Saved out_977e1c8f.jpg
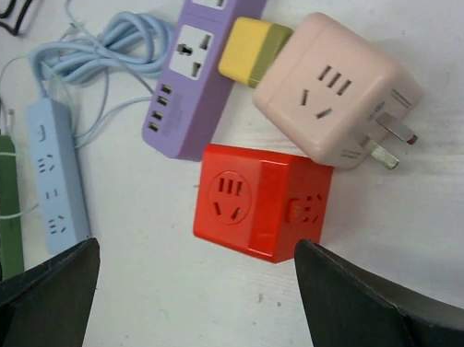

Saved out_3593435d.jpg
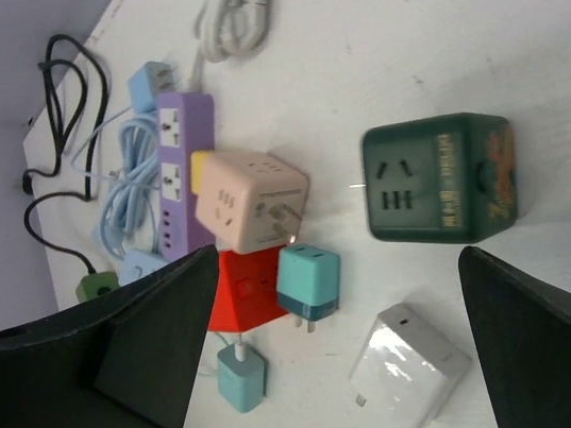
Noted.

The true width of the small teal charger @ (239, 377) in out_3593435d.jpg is 0.04 m.
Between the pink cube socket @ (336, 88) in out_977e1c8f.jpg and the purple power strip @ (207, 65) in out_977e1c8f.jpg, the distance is 0.11 m.
